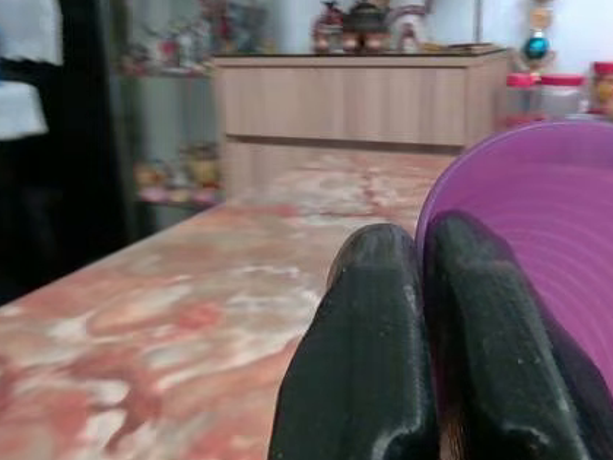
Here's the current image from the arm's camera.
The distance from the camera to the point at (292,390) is 6.4 centimeters.
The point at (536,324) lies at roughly 6.4 centimeters from the camera.
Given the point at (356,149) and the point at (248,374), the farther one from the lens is the point at (356,149).
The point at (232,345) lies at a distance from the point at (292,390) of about 35.0 centimeters.
